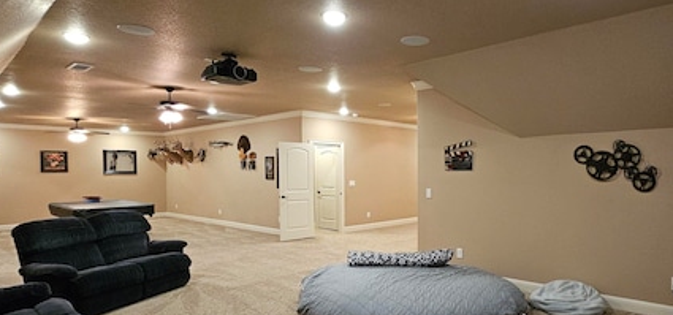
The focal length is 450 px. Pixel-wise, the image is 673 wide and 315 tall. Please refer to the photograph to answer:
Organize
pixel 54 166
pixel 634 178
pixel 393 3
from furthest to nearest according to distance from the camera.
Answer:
1. pixel 54 166
2. pixel 634 178
3. pixel 393 3

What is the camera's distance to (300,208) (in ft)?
28.7

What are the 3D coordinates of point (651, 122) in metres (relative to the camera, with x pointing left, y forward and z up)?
(-2.93, 3.83, 0.33)

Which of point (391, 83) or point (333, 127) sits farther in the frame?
point (333, 127)

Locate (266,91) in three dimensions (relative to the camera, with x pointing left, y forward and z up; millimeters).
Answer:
(959, 6681, 944)

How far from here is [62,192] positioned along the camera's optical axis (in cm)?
1213

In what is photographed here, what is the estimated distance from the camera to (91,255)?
196 inches

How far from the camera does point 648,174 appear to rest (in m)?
3.89

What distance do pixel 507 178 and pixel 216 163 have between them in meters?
8.11

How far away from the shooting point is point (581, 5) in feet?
9.86

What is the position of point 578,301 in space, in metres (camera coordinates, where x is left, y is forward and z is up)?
(-2.26, 3.85, -1.34)

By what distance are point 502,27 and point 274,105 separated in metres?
5.16

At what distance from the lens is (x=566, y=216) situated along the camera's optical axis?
4466 millimetres

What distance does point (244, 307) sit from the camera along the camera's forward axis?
456cm

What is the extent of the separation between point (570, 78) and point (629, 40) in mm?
640

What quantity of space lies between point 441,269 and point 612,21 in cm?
270

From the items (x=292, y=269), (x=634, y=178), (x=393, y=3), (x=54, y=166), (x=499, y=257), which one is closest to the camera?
(x=393, y=3)

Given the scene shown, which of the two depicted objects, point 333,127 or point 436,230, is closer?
point 436,230

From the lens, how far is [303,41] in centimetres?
416

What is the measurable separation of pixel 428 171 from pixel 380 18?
9.30ft

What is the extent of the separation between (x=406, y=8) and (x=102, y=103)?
6.54m

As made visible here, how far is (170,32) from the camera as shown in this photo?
13.1 feet

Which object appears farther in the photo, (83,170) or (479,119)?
(83,170)
